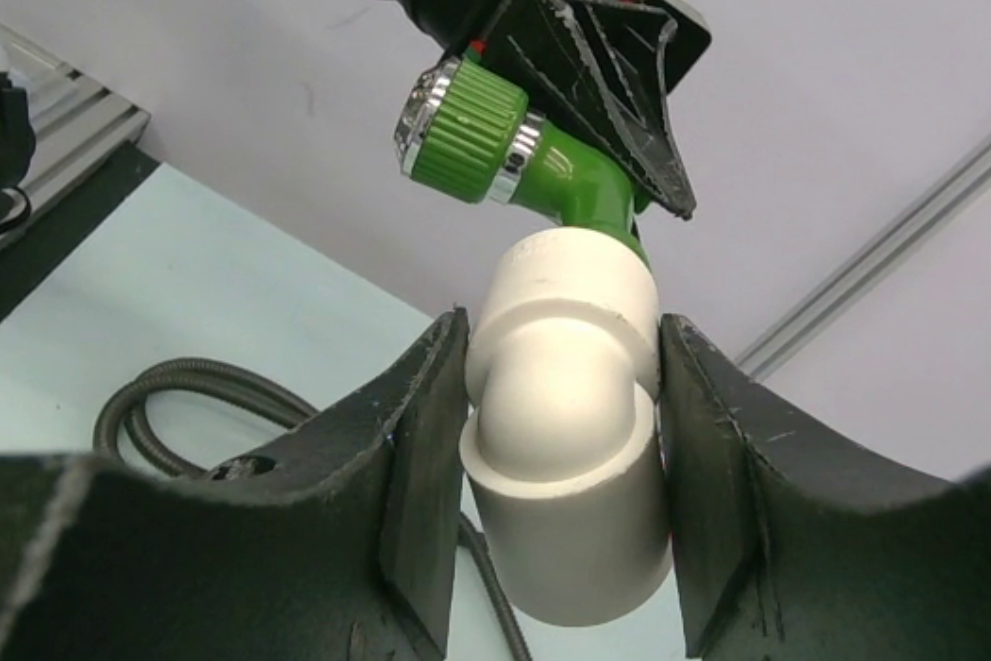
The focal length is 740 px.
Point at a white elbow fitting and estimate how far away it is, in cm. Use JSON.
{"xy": [559, 446], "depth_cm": 11.9}
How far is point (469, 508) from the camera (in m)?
0.63
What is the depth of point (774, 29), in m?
0.72
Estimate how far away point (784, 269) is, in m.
0.86
